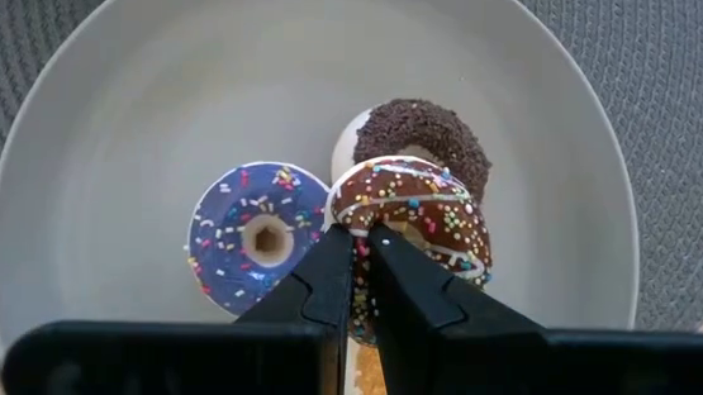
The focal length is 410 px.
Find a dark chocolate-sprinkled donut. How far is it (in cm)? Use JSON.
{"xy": [409, 123], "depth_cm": 12.4}
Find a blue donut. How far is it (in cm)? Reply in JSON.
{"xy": [257, 222], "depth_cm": 12.3}
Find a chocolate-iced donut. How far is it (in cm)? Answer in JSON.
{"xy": [398, 191], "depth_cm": 10.3}
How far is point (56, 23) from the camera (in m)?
0.144
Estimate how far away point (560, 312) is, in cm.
13.0
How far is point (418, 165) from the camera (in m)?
0.109
